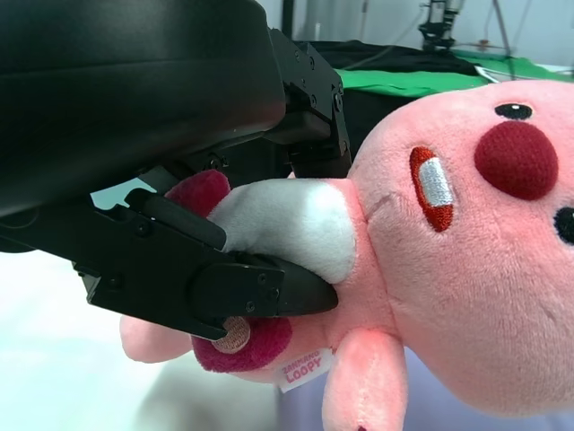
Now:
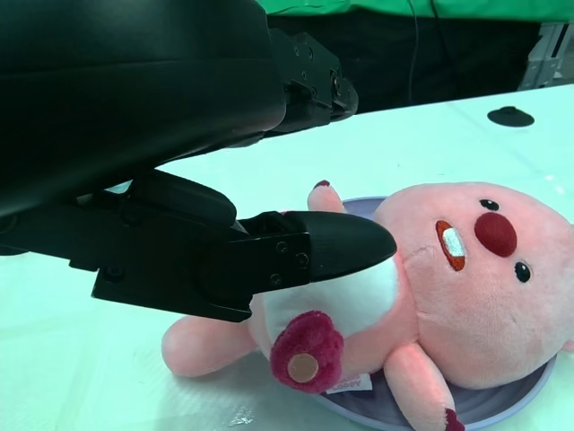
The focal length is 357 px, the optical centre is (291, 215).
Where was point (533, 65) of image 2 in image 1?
out of view
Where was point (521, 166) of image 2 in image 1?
out of view
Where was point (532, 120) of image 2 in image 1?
out of view
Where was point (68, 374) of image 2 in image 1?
[54, 405]
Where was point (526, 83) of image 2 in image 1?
out of view
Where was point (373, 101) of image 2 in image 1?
hidden
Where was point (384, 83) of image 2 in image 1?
hidden
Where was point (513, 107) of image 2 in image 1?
out of view
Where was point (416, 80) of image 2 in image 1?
hidden
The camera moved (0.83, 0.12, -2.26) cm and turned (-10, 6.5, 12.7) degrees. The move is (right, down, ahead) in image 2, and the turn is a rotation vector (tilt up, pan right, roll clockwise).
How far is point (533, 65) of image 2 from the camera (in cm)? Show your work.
In image 1: out of view, so can't triangulate
Estimated depth ≈ 81.9 cm
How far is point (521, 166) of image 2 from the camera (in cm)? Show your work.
In image 1: out of view, so can't triangulate
Estimated depth ≈ 42.3 cm
